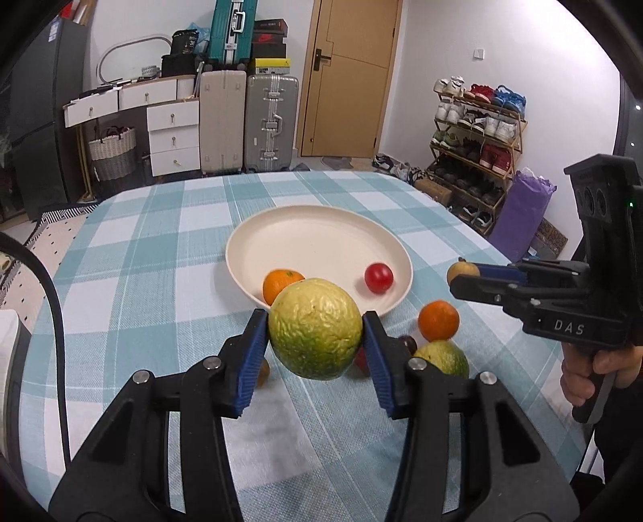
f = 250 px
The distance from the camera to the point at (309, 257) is 0.35 m.
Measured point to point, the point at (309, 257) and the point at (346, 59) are 2.62 m apart.
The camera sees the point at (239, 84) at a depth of 1.41 m.
